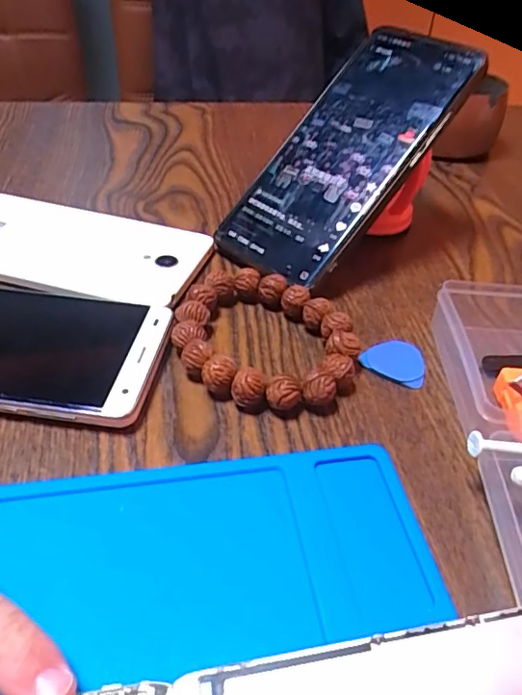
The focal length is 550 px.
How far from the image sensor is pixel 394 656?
14.8cm

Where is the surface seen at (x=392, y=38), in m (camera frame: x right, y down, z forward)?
(0.076, -0.177, 0.318)

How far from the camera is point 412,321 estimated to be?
11.19 inches

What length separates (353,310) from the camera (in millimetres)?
288

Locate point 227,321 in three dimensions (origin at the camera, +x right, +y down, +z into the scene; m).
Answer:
(-0.017, -0.013, 0.276)

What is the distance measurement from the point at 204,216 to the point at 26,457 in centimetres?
19.9

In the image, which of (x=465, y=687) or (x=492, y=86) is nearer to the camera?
(x=465, y=687)

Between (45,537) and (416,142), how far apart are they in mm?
255

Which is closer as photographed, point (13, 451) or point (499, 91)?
point (13, 451)

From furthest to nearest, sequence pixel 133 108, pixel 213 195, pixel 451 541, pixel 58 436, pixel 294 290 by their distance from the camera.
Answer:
pixel 133 108 → pixel 213 195 → pixel 294 290 → pixel 58 436 → pixel 451 541

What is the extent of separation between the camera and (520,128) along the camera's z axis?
51.8cm

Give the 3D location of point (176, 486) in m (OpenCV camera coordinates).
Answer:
(-0.031, 0.051, 0.201)

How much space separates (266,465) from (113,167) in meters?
0.286

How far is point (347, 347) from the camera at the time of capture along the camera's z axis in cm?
24.5

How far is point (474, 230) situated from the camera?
0.358m

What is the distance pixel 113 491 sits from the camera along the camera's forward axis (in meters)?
0.198

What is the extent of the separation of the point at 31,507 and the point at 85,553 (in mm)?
25

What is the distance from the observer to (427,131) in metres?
0.290

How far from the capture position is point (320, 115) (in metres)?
0.320

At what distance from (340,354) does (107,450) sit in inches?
4.10

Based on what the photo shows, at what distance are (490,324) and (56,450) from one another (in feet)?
0.707

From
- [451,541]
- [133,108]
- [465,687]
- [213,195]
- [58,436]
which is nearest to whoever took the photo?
[465,687]
